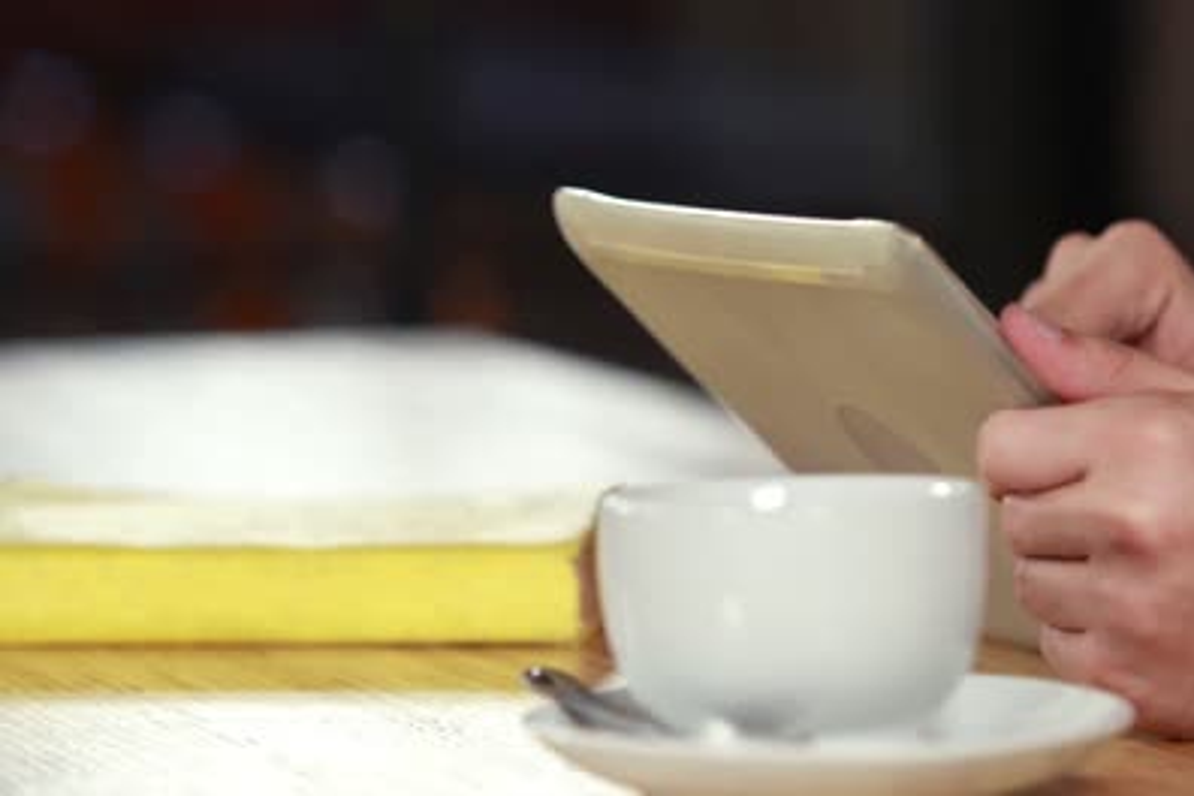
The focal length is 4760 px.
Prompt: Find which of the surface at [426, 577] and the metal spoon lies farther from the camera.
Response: The surface at [426, 577]

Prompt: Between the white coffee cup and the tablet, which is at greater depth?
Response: The tablet

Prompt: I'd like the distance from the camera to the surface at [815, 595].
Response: Approx. 1.19 m

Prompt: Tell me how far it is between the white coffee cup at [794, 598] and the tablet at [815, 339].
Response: Approx. 0.24 m

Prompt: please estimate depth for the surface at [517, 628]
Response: Approx. 1.54 m

